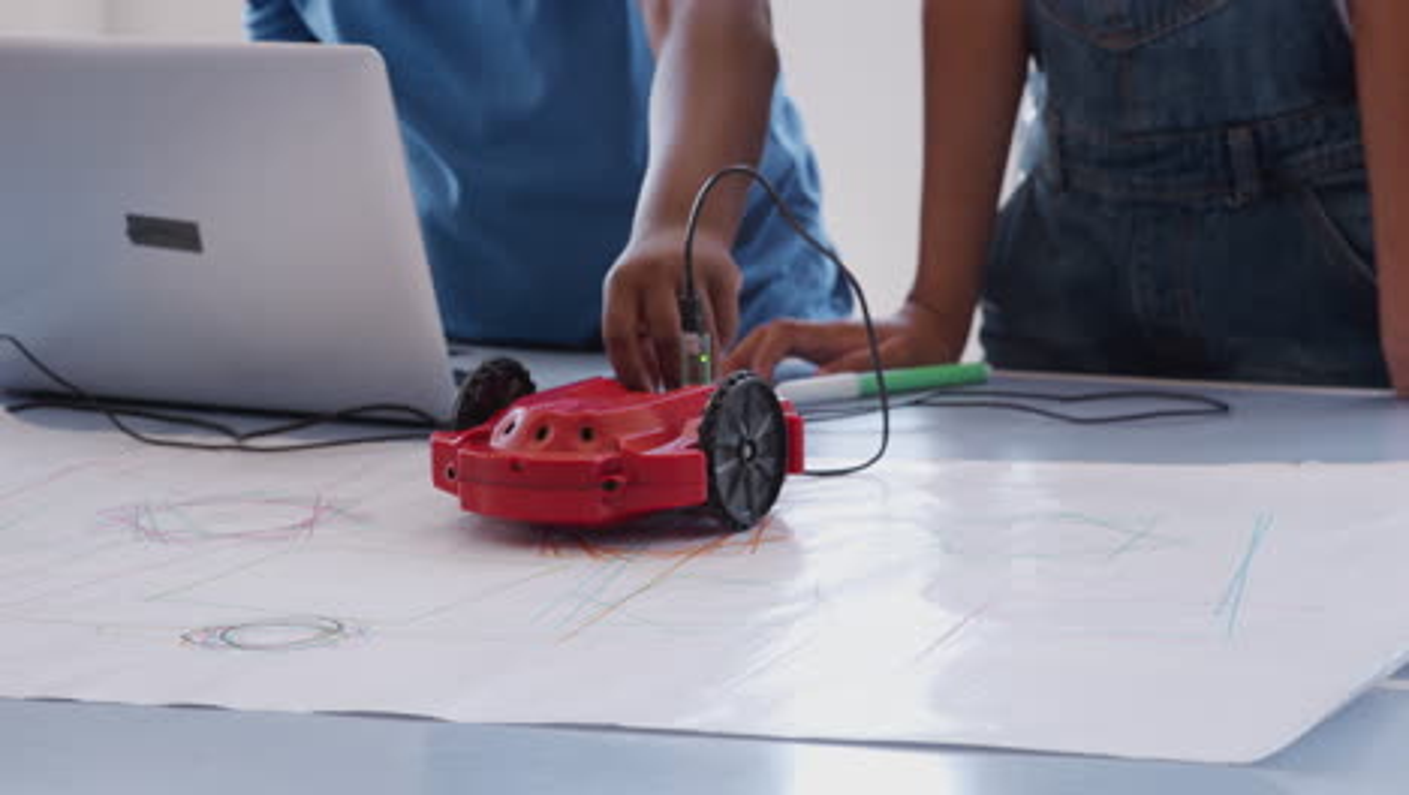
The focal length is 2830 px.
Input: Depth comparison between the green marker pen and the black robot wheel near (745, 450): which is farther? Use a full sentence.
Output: Of the pair the green marker pen and the black robot wheel near (745, 450), the one farther out is the green marker pen.
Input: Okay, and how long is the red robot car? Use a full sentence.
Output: The longest measurement of the red robot car is around 0.17 m.
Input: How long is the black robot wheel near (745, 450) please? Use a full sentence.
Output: The true length of the black robot wheel near (745, 450), not its pixel size, is 0.07 m.
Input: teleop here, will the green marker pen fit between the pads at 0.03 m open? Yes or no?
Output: Yes.
